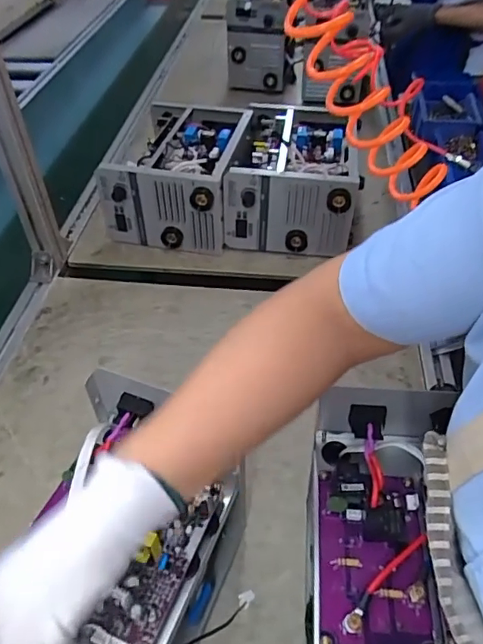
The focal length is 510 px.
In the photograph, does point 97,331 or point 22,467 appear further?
point 97,331

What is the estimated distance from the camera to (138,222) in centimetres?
89.6

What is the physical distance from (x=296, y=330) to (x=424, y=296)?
83 millimetres

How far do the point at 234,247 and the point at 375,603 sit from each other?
64.9cm

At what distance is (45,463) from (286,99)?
1.276 metres

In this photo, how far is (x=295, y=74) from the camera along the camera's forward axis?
59.95 inches

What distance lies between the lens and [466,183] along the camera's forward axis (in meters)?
0.297

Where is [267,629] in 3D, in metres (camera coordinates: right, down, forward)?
(0.026, 0.308, 0.506)

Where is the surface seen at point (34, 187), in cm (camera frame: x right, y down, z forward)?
(-31.9, -20.7, 78.1)

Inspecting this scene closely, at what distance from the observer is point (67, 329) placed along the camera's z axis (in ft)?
2.559

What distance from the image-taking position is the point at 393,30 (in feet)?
4.584

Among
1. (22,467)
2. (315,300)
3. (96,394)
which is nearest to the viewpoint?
(315,300)

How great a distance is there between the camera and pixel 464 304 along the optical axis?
0.971ft

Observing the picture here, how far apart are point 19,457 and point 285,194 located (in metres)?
0.554

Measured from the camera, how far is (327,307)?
13.52 inches

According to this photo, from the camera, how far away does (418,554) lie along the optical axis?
0.399 metres

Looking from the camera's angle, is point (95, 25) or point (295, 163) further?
point (95, 25)

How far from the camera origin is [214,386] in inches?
12.67

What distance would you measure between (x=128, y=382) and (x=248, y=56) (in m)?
1.205

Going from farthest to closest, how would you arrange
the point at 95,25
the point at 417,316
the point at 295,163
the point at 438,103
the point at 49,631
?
the point at 95,25 > the point at 438,103 > the point at 295,163 > the point at 417,316 > the point at 49,631

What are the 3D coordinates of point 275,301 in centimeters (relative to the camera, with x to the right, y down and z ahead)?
(2.4, -1.5, 35.2)

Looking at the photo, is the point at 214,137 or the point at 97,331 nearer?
the point at 97,331

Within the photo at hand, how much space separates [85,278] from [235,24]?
0.902m
